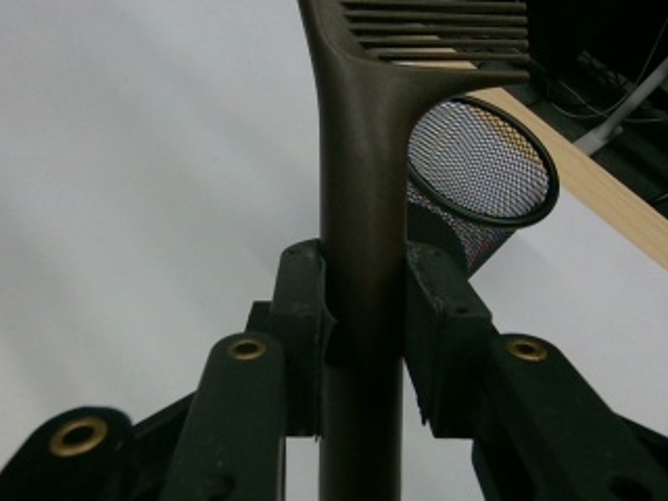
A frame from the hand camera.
In this image, the depth of pixel [610, 61] is roughly 171 cm.
The distance between the lens and pixel [222, 335] is 25 cm.
Weighing pixel [514, 55] against pixel [418, 155] for camera distance, the nearer is pixel [514, 55].
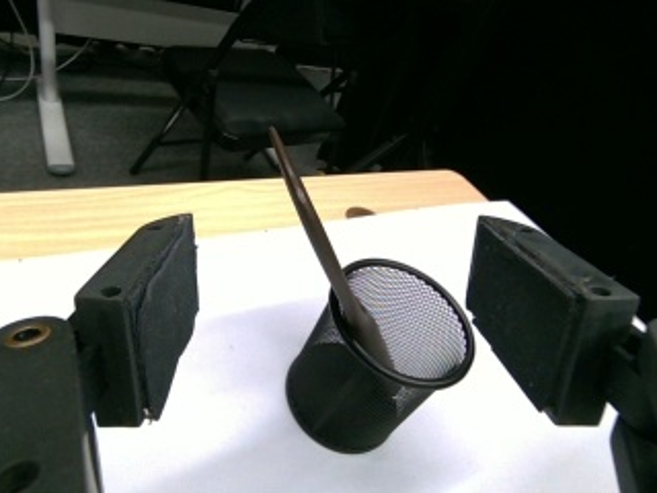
In this image, the depth of pixel [163, 274] is roughly 8 cm.
The distance between the lens and pixel [540, 370] is 8 cm.
Weighing pixel [93, 342] against pixel [292, 280] for camera distance, the nearer is pixel [93, 342].
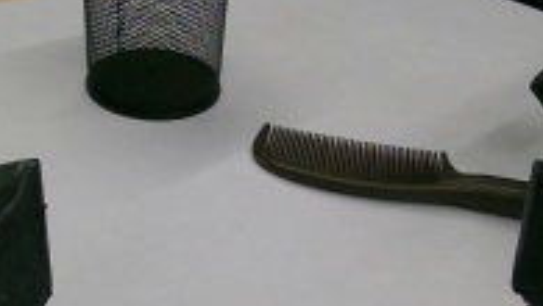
In this image, the depth of pixel [363, 198] is roughly 32 cm.
The distance between the lens and pixel [201, 23] is 33 cm.
